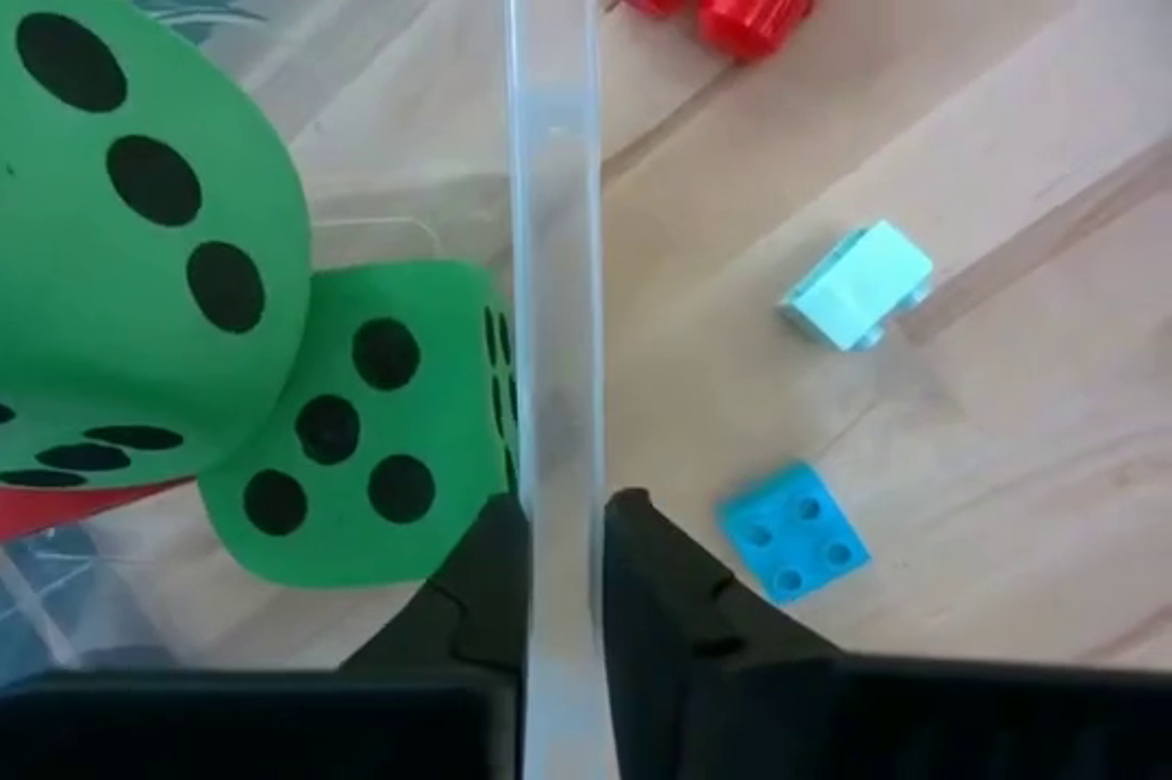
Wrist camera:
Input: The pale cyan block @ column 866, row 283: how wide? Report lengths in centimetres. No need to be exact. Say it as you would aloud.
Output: Two centimetres.
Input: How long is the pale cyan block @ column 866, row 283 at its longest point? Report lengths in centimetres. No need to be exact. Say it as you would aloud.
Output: Three centimetres.
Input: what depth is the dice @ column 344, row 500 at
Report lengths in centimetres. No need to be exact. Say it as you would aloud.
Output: Seventeen centimetres.
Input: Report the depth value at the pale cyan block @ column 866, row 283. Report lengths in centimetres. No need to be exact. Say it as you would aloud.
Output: Nineteen centimetres.
